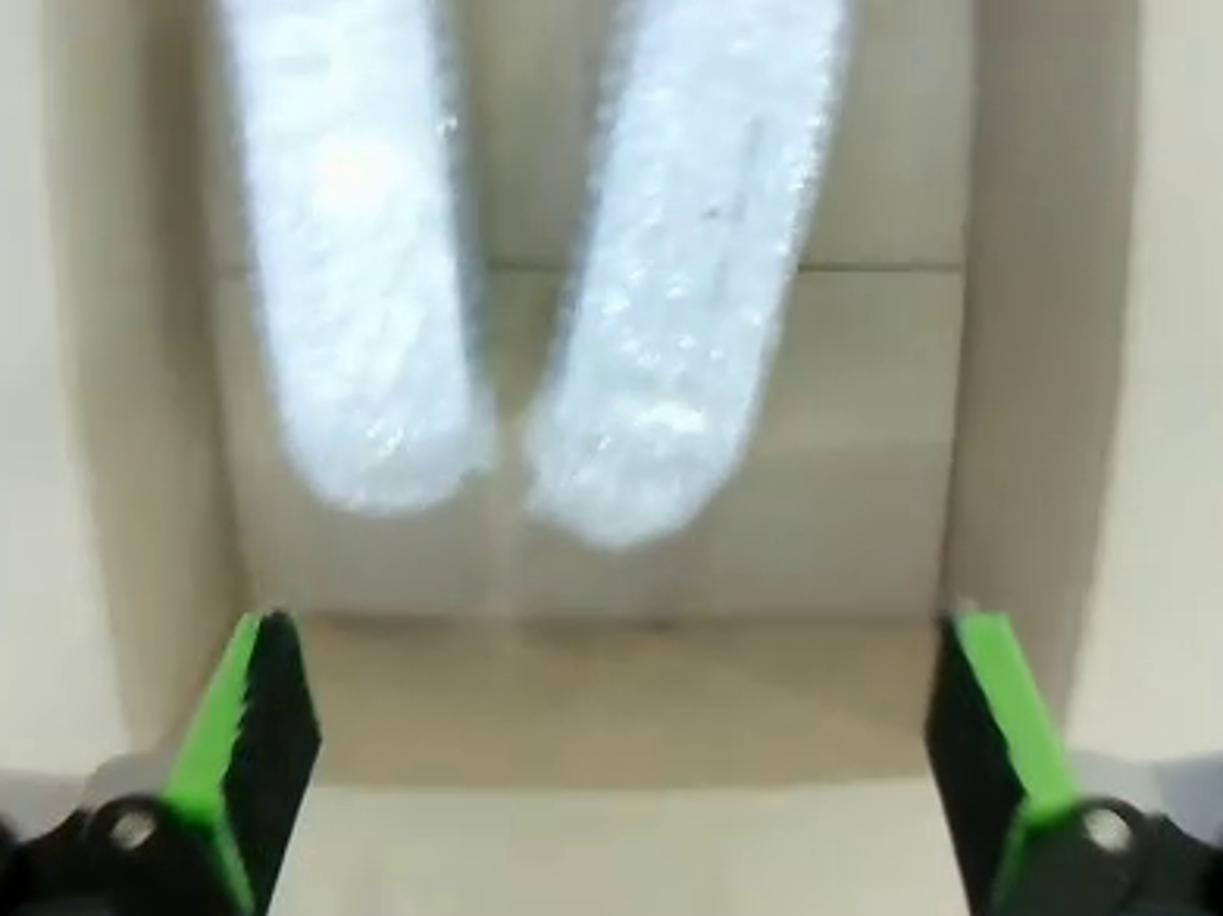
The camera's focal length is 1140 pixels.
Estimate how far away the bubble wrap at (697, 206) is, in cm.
28.5
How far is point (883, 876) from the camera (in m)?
0.289
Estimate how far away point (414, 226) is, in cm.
27.2
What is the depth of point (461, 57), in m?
0.336
